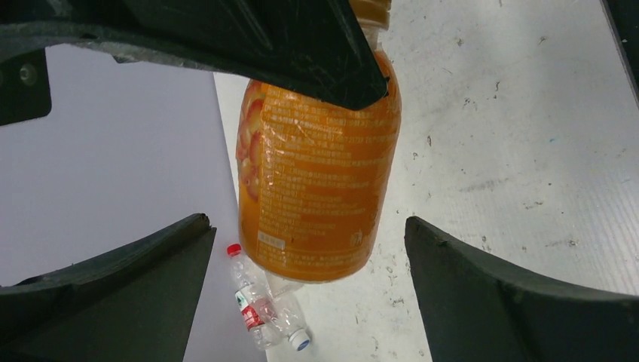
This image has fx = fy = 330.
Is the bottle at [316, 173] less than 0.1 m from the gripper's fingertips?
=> Yes.
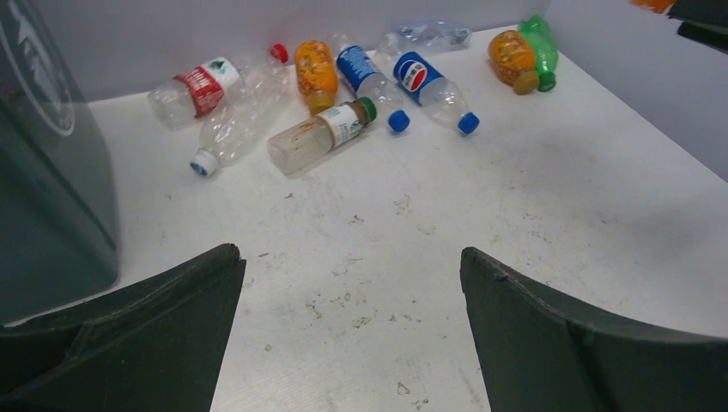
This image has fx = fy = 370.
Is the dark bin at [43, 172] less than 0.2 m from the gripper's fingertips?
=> No.
